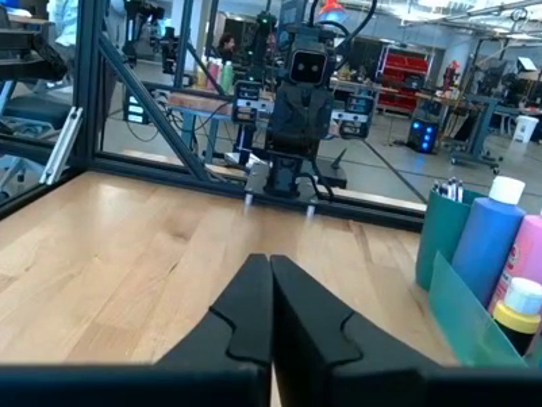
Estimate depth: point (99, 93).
About 732 mm from the camera.
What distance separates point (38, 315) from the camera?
The camera is 366 mm from point (38, 315).
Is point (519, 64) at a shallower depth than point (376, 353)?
No
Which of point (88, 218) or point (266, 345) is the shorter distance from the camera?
It's point (266, 345).
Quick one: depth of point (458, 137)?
Estimated at 5320 mm.
